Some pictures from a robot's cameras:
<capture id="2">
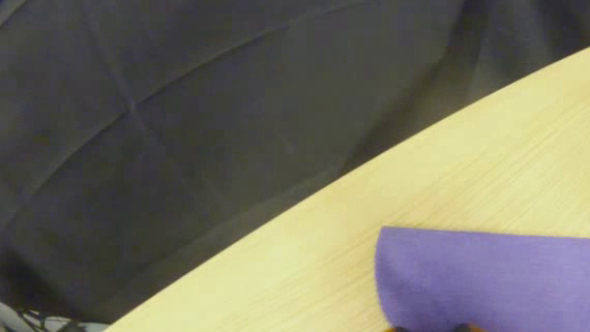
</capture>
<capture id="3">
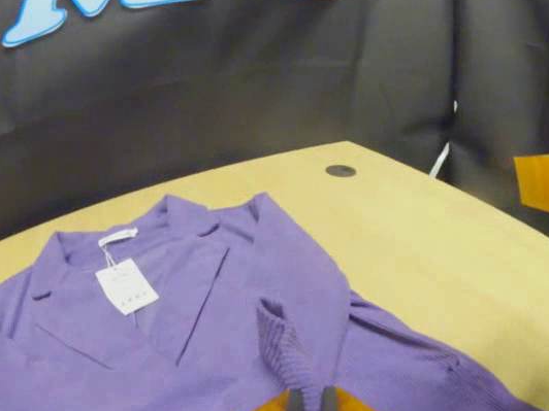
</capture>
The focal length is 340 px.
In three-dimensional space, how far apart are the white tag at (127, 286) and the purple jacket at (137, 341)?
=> Approximately 90mm
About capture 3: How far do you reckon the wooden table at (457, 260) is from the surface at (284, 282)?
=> Approximately 214mm
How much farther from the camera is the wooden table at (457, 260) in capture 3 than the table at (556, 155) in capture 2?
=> 168mm
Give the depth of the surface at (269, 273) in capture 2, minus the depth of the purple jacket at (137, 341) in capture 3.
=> -62mm
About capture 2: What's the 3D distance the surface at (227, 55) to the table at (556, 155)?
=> Approximately 570mm
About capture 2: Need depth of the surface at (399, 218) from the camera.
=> Approximately 187mm
